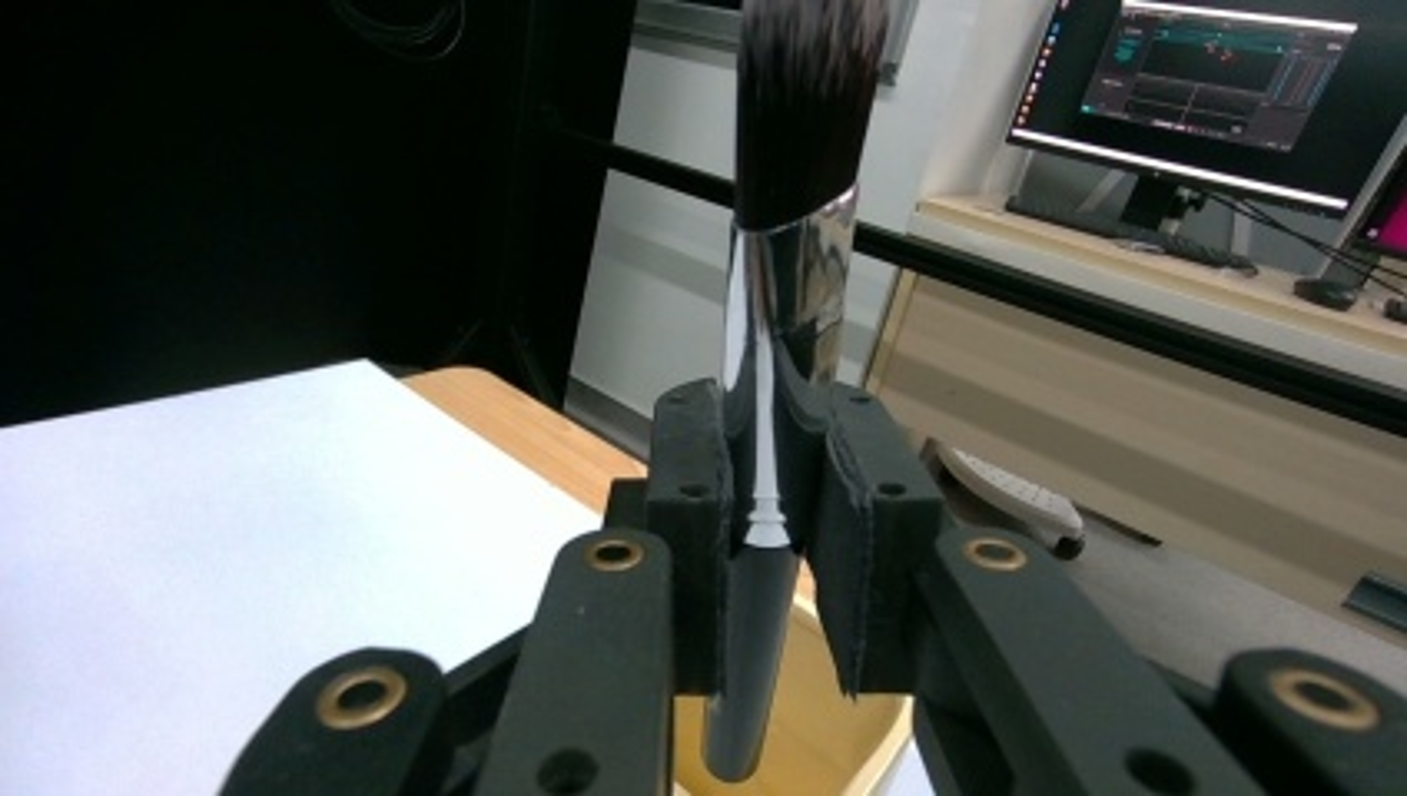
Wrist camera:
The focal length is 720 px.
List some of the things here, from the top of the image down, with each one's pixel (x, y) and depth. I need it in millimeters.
black computer monitor: [1295, 104]; 1263 mm
black keyboard: [1103, 227]; 1351 mm
black computer monitor: [1382, 230]; 1238 mm
black computer mouse: [1325, 293]; 1069 mm
white paper sheet: [174, 568]; 318 mm
yellow container: [821, 741]; 218 mm

